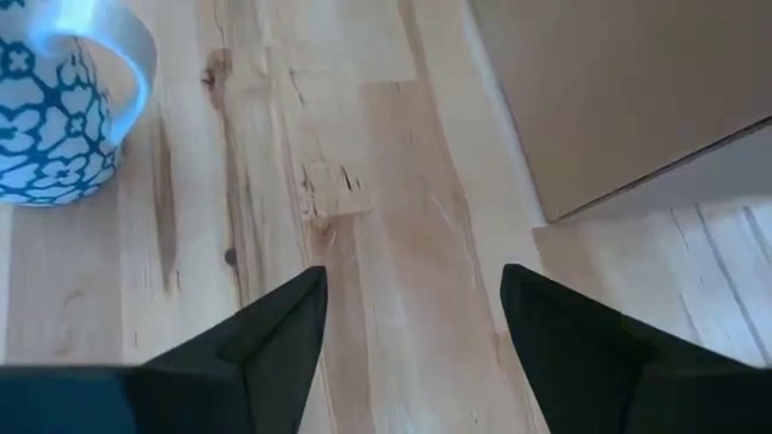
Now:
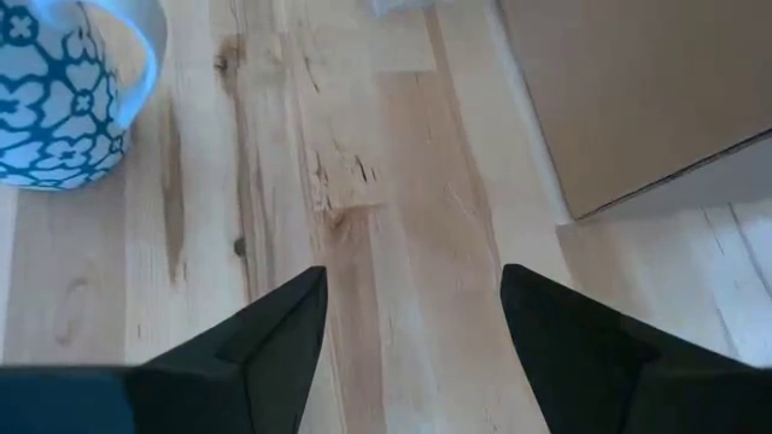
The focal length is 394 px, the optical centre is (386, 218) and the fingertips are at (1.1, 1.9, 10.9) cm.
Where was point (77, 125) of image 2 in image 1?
[72, 146]
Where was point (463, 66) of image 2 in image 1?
[443, 76]
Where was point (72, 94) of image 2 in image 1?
[67, 118]
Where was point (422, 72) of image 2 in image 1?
[404, 82]
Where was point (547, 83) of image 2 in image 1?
[522, 93]
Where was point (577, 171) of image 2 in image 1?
[552, 176]
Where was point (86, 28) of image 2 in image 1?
[78, 54]
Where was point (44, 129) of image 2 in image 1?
[40, 152]
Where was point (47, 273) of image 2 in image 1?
[44, 285]
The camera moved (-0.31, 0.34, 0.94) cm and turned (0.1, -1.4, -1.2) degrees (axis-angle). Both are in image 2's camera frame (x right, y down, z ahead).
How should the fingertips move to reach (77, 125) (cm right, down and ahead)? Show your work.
In image 1: (72, 146)
Lens distortion: small, but there's too little parallax to triangulate reliably
Depth by eye ≈ 14.4 cm
Right of the camera = (x - centre x) × depth / focal length = (77 - 386) × 14.4 / 394 = -11.3 cm
Down from the camera = (y - centre y) × depth / focal length = (125 - 218) × 14.4 / 394 = -3.4 cm
Offset = (right, down, depth) - fingertips = (-11.3, -3.4, 14.4) - (1.1, 1.9, 10.9) = (-12.4, -5.3, 3.5) cm
Between the fingers? no
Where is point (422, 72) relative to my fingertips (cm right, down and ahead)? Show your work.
In image 1: (404, 82)
Lens distortion: small
Corrected for the turn = (404, 82) rotated by (-0.1, 1.4, 1.2) degrees = (416, 83)
Parallax in y = 83 - 72 = 11 px
Pixels from centre = 83 - 218 = -135 px
Depth = (focal length × move down - pixels from centre × move ahead) / parallax = (394 × 0.34 - (-135) × 0.94) / 11 = (133.96 - (-126.9)) / 11 = 260.86 / 11 = 23.7 cm
Right of the camera = (x - centre x) × depth / focal length = (422 - 386) × 23.7 / 394 = 2.2 cm
Down from the camera = (y - centre y) × depth / focal length = (72 - 218) × 23.7 / 394 = -8.8 cm
Offset = (right, down, depth) - fingertips = (2.2, -8.8, 23.7) - (1.1, 1.9, 10.9) = (1.1, -10.7, 12.8) cm
Between the fingers? no
